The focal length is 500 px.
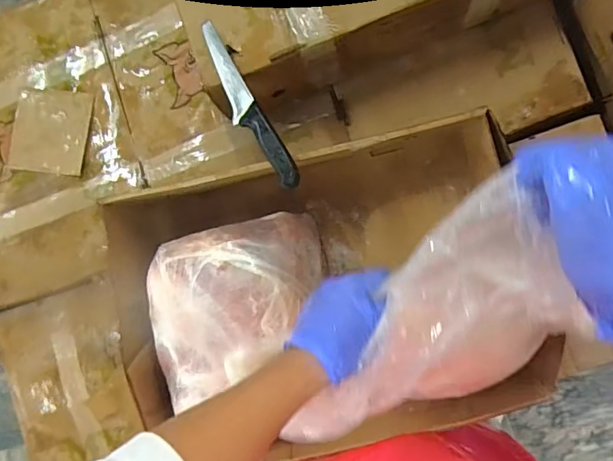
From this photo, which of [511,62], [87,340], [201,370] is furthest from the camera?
[87,340]

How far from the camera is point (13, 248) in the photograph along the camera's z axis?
1022 millimetres

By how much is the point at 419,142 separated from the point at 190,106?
0.424 m

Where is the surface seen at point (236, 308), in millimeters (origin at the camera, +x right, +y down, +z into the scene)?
(-104, 115, 741)

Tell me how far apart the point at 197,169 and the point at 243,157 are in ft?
0.321

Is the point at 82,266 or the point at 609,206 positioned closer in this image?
the point at 609,206

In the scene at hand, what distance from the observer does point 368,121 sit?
884 mm

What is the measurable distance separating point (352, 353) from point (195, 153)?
0.616 m

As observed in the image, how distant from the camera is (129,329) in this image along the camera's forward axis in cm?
80.2

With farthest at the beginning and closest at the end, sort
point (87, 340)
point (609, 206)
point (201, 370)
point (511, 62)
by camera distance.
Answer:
point (87, 340) > point (511, 62) > point (201, 370) > point (609, 206)

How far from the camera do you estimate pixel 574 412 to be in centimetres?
115.5

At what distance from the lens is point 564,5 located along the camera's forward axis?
0.840 meters

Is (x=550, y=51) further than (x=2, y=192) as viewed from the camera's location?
No

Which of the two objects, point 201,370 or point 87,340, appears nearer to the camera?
point 201,370

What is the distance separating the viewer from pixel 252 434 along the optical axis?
1.235 ft

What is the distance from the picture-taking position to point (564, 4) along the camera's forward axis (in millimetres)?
839

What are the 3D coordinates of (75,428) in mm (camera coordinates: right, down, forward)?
(-447, 384, 972)

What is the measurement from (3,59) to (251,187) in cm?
60.8

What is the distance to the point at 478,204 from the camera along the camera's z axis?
0.301m

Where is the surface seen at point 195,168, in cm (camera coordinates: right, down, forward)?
(-20.5, -11.5, 92.8)

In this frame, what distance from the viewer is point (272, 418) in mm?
390

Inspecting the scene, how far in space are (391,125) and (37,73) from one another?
2.408 ft

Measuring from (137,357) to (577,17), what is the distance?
902 millimetres
